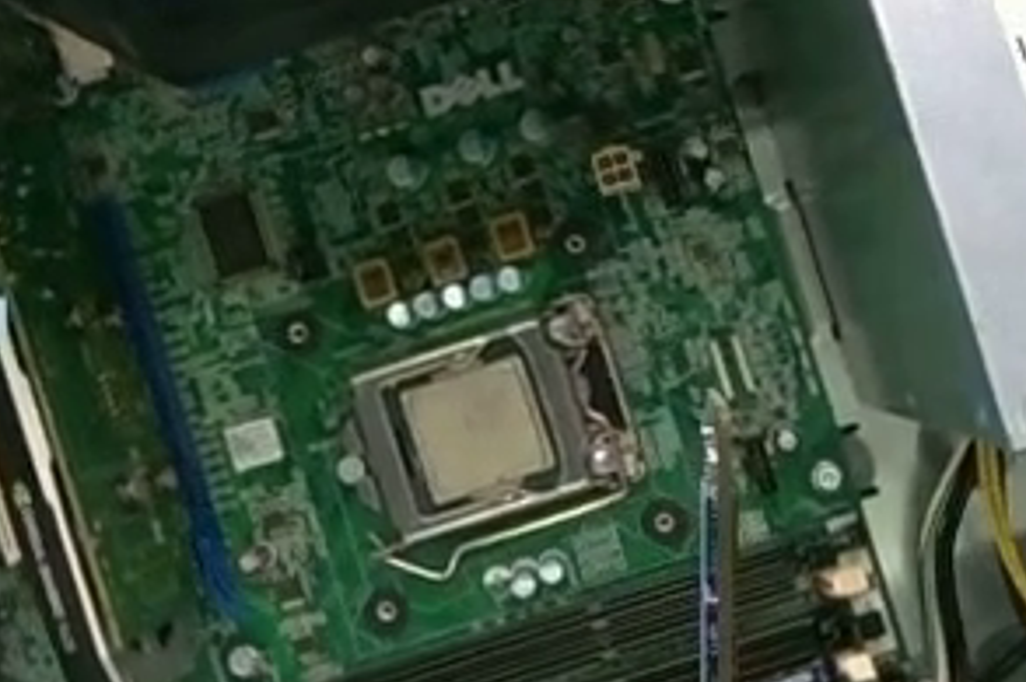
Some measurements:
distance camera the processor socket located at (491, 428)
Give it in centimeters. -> About 35.1 cm.
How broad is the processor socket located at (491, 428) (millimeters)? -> About 66 mm.
